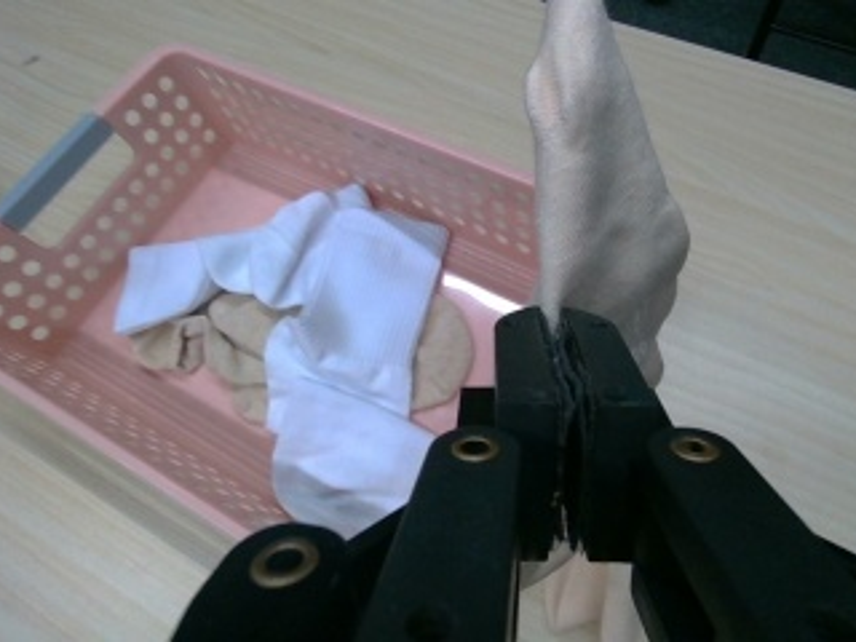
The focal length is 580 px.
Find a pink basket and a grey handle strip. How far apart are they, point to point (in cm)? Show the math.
Pink basket: pixel (135, 100), depth ≈ 34.8 cm
Grey handle strip: pixel (60, 167), depth ≈ 32.6 cm
Difference in the image plane ≈ 5.4 cm
Depth difference = 34.8 - 32.6 = 2.2 cm
Total distance = √(difference in the image plane² + depth difference²) = √(5.4² + 2.2²) = 5.8 cm
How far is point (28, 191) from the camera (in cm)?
31.6
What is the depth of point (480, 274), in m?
0.364
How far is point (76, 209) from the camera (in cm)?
41.4
